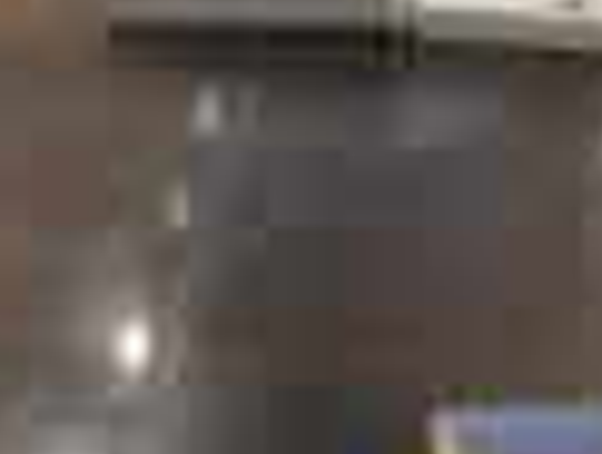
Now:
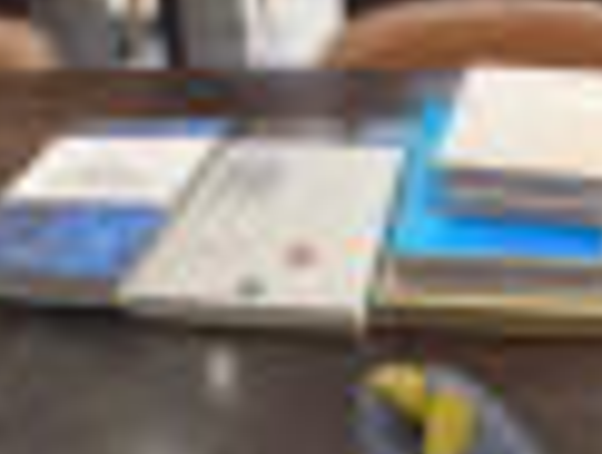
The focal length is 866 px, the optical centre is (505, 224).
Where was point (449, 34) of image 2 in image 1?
out of view
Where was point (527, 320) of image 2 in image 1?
out of view
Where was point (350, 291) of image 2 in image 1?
out of view
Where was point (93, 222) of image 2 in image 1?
out of view
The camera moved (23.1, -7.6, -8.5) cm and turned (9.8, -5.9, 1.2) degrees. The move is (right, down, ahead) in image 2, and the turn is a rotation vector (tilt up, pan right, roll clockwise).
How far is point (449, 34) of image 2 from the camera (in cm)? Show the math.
Same point in image 1: out of view, so can't triangulate
Depth by eye ≈ 89.1 cm
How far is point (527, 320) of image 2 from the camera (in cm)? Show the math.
Same point in image 1: out of view, so can't triangulate
Depth by eye ≈ 50.4 cm
